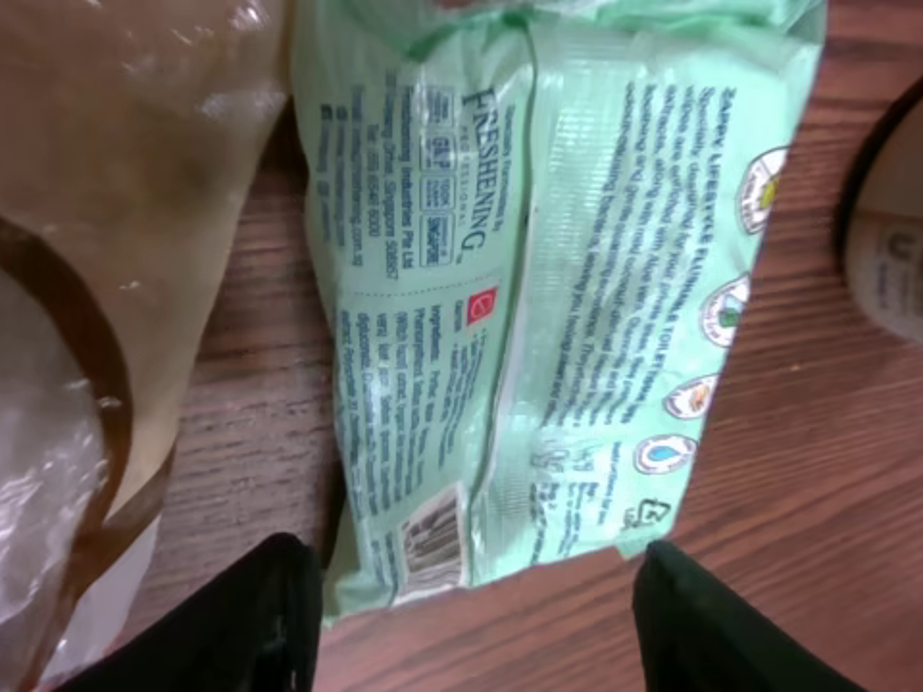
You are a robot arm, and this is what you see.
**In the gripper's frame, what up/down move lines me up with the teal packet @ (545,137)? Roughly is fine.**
6 cm up

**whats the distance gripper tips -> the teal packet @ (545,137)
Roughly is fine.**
6 cm

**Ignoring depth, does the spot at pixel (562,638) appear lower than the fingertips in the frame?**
yes

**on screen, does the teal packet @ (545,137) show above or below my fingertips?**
above

